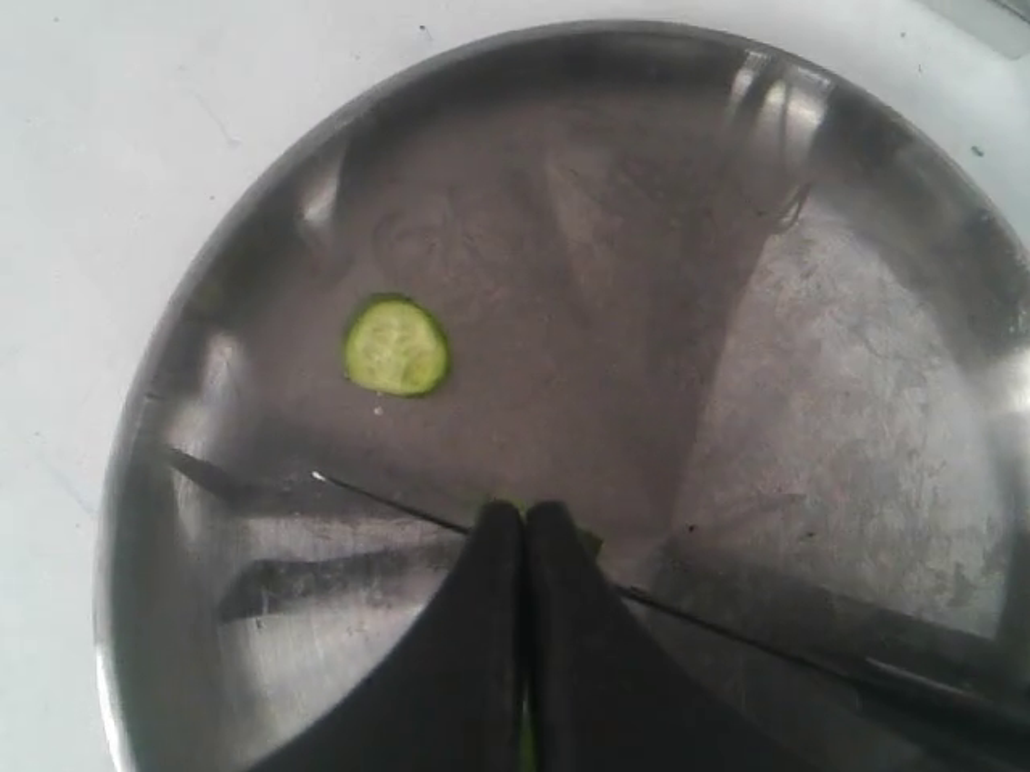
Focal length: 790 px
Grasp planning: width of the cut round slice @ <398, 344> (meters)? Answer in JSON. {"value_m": 0.025}
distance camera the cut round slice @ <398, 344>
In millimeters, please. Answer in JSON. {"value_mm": 196}
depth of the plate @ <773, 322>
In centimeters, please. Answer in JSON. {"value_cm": 22.9}
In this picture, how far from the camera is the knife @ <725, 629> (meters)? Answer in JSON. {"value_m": 0.211}
